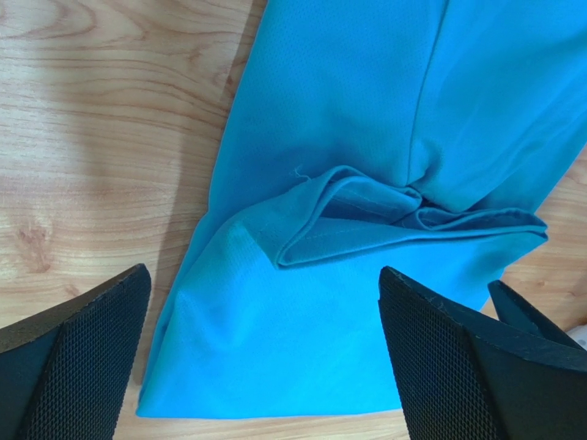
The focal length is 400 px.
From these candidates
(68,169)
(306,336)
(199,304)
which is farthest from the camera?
(306,336)

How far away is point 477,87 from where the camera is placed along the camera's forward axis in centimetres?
20.0

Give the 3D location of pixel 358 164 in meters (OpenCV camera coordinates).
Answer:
(0.030, -0.026, 0.193)

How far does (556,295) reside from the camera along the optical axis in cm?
36.1

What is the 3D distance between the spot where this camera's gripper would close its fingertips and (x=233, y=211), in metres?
0.05

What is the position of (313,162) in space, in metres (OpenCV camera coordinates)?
(0.009, -0.027, 0.188)

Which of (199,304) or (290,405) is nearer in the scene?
(199,304)

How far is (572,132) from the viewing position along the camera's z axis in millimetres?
246

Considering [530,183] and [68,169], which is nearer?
[68,169]

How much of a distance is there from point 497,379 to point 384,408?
27.5 centimetres

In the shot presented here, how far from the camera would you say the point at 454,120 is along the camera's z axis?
0.657ft

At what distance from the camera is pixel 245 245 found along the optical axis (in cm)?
18.1

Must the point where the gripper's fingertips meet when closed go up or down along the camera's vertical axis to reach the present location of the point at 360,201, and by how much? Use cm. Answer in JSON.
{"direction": "up", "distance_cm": 2.9}

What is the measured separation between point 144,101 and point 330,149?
0.09 m

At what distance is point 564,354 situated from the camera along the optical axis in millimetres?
75

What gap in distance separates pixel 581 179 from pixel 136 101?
11.79 inches

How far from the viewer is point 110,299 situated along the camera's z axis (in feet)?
0.35

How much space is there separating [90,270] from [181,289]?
0.05 m

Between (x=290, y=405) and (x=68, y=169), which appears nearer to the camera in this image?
(x=68, y=169)

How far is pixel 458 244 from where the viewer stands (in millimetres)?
247

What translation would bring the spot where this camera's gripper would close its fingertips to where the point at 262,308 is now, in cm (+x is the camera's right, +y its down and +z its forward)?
(-0.6, 2.7, 6.6)

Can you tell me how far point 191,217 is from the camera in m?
0.20

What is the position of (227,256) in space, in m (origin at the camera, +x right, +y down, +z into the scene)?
(-0.031, 0.017, 0.182)

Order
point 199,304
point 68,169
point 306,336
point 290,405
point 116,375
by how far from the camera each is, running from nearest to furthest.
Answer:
point 116,375 < point 68,169 < point 199,304 < point 306,336 < point 290,405

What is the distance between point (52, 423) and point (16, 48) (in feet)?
0.43

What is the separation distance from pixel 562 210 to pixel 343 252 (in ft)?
0.69

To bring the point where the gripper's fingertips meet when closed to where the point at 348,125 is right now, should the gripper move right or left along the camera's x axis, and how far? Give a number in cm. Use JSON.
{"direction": "right", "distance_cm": 3.6}
